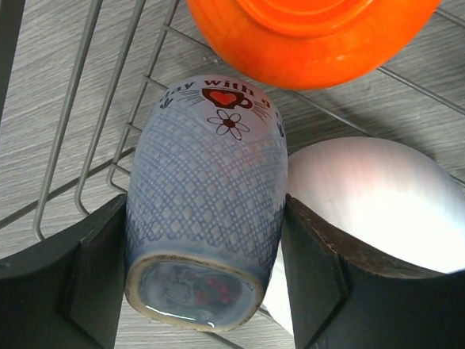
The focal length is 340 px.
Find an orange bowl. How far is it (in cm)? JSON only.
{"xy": [314, 16], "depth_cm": 10.5}
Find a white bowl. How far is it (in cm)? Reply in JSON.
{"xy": [382, 201], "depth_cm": 13.6}
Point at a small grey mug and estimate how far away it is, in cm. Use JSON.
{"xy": [207, 166], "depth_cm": 11.4}
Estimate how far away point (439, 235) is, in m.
0.133
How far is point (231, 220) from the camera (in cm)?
10.8
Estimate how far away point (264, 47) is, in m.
0.121
